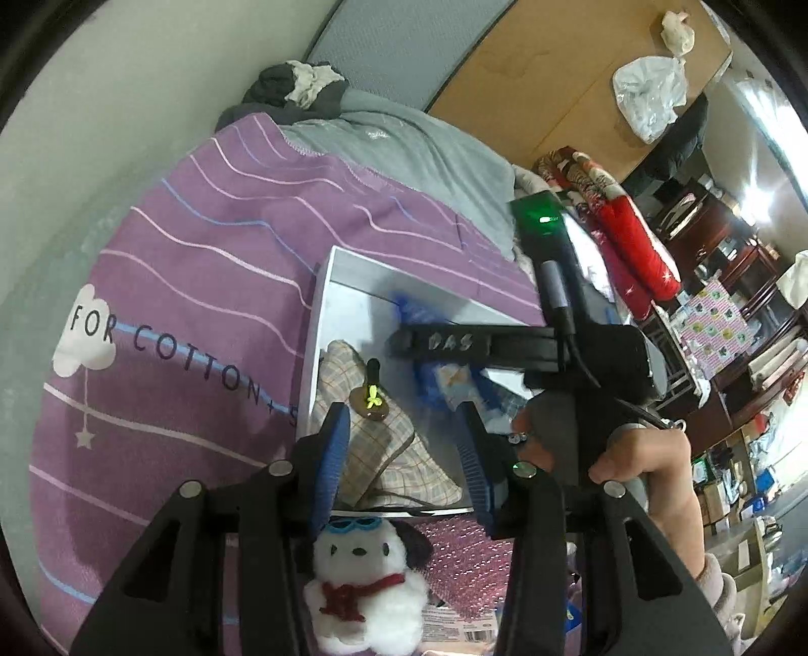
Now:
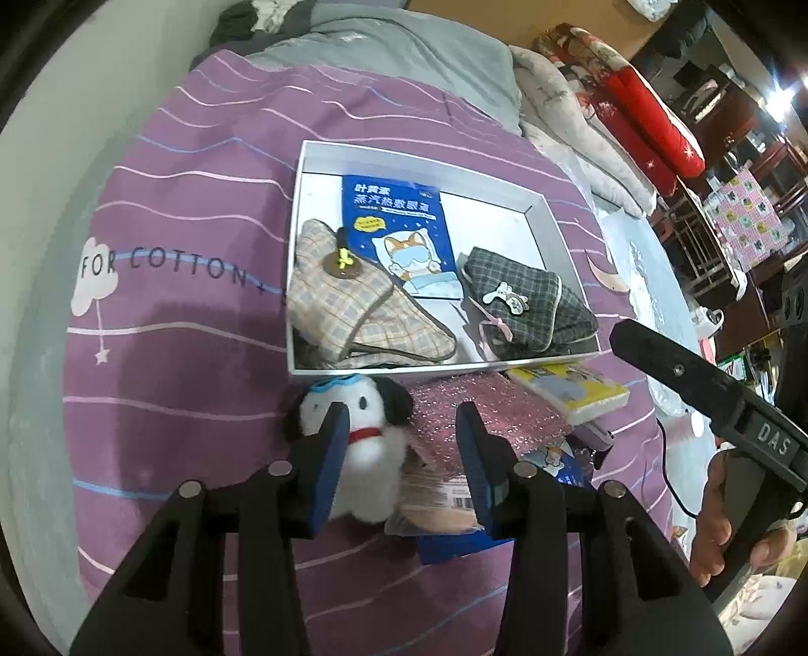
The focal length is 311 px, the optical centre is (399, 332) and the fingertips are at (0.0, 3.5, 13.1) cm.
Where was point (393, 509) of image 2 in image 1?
[415, 646]
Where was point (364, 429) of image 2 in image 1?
[389, 576]
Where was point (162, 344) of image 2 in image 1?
[161, 454]
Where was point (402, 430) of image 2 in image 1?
[422, 576]
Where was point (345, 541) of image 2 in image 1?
out of view
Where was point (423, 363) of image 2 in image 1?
[435, 509]
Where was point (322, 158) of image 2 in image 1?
[349, 269]
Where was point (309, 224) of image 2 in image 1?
[336, 346]
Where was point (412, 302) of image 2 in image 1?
[429, 451]
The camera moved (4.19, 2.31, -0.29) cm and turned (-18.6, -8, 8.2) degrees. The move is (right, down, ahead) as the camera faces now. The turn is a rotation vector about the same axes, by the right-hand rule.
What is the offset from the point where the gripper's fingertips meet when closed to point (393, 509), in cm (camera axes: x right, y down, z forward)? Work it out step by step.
In image 1: (415, 646)
Lens distortion: too large to triangulate
Depth by eye ~ 12.3 cm
Right of the camera ~ -0.3 cm
Down from the camera ~ 7.9 cm
From the fingertips = (right, down, depth) - fingertips = (-0.3, 7.9, 12.3) - (0.0, 3.5, 13.1) = (-0.3, 4.4, -0.8) cm
Would the fingertips close on that exact spot? no
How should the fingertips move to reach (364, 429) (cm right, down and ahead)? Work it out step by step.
In image 1: (389, 576)
Lens distortion: large, but it mostly cancels out here
Corrected for the turn = (389, 576) rotated by (18.6, 8, -8.2) degrees = (454, 440)
Shift in x = 454 - 364 = 90 px
Pixels from centre = 454 - 399 = 55 px
Depth = (focal length * move right - pixels from centre * move ahead) / shift = (311 * 4.19 - 55 * (-0.29)) / 90 = (1303.09 - (-15.95)) / 90 = 1319.04 / 90 = 14.7 cm
Right of the camera = (x - centre x) * depth / focal length = (364 - 399) * 14.7 / 311 = -1.7 cm
Down from the camera = (y - centre y) * depth / focal length = (429 - 332) * 14.7 / 311 = 4.6 cm
From the fingertips = (right, down, depth) - fingertips = (-1.7, 4.6, 14.7) - (0.0, 3.5, 13.1) = (-1.7, 1.1, 1.6) cm
Would the fingertips close on that exact spot? maybe
